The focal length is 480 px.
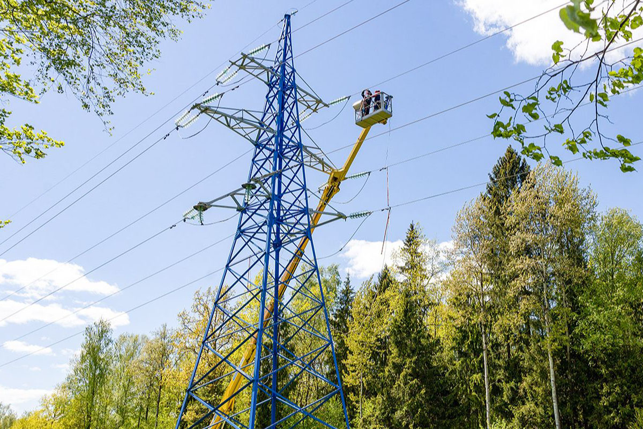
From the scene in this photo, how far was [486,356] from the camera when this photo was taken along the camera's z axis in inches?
750

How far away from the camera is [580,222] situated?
18500mm

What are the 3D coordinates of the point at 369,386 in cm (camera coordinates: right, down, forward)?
(212, 760, 2133)

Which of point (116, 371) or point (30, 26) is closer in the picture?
point (30, 26)

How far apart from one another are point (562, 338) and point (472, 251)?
4.51 metres

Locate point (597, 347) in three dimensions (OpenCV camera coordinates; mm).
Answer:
(10343, 4976, 18094)

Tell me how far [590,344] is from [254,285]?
13.9 m

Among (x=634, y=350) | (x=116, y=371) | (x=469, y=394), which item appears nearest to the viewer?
(x=634, y=350)

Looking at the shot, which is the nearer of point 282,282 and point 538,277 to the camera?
point 282,282

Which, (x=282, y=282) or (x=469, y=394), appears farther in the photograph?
(x=469, y=394)

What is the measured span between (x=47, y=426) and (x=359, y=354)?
22.0m

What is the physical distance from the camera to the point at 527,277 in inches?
722

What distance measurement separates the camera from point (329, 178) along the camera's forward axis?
1483 cm

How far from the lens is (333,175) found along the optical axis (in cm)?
1468

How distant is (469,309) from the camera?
1917 cm

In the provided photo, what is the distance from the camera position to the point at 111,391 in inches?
1236

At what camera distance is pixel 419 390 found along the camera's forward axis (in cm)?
1986

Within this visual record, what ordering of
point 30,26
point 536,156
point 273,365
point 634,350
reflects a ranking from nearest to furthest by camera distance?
point 536,156 → point 30,26 → point 273,365 → point 634,350

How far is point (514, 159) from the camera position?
1082 inches

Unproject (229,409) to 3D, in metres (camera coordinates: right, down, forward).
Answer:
(-2.52, 5.33, 13.20)

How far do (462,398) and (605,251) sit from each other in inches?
341

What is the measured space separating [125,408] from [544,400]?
2618 centimetres

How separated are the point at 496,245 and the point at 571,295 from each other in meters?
3.91
